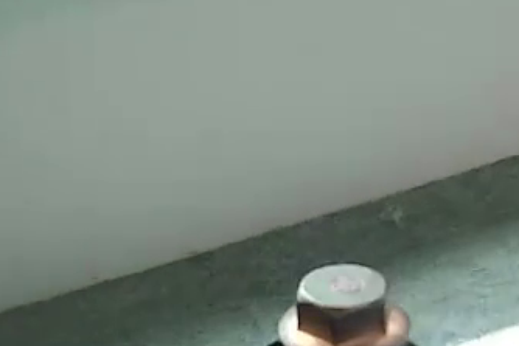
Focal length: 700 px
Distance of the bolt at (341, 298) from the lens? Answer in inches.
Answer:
Approximately 4.2 in.
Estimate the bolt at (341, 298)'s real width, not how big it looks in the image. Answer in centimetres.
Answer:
My estimate is 1.4 cm.
